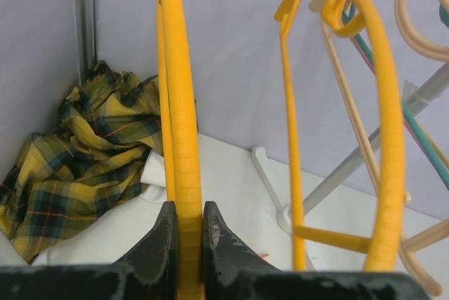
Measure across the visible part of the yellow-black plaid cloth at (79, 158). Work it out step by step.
True size ≈ 19.3 cm
Opposite edges: (51, 132), (126, 201)
Size in pixels = √((126 - 51)² + (201 - 132)²) = 102 px
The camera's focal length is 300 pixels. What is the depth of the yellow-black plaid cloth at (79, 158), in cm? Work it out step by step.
Distance = focal length × true size / size in pixels = 300 × 19.3 / 102 = 56.8 cm
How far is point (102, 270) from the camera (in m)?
0.035
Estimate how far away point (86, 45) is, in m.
0.592
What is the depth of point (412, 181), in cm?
69.0
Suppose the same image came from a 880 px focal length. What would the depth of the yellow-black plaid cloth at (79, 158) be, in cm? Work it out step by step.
Distance = focal length × true size / size in pixels = 880 × 19.3 / 102 = 166.5 cm
